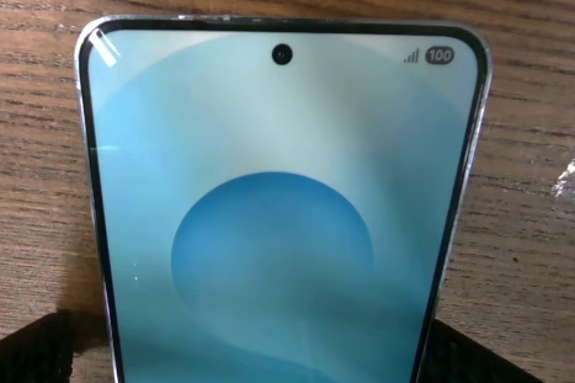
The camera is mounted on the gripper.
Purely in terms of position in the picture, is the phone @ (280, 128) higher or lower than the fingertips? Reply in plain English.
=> In the picture, the phone @ (280, 128) appears higher than the fingertips.
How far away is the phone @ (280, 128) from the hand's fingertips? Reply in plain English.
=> The straight-line distance between the gripper tips and the phone @ (280, 128) is 2.1 in.
